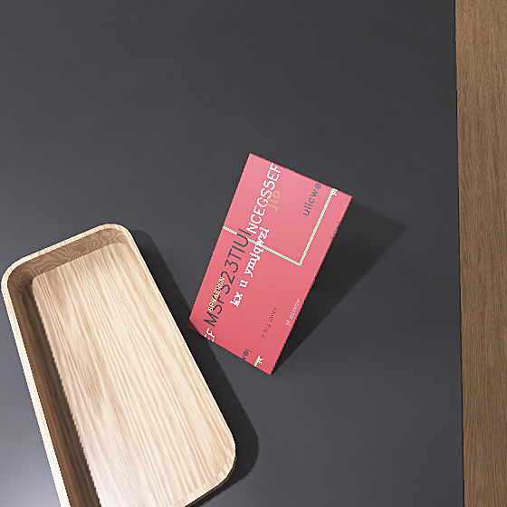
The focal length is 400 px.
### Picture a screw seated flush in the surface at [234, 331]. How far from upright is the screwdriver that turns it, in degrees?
46

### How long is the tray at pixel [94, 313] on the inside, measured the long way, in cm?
21.2

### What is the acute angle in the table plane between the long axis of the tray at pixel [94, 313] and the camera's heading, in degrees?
30

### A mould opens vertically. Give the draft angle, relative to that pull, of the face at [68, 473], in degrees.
0

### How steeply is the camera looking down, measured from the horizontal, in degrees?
58

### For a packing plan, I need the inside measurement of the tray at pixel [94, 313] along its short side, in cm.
9.6

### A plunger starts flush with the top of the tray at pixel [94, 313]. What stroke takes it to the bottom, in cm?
2.3

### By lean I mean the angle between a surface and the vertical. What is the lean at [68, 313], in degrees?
90

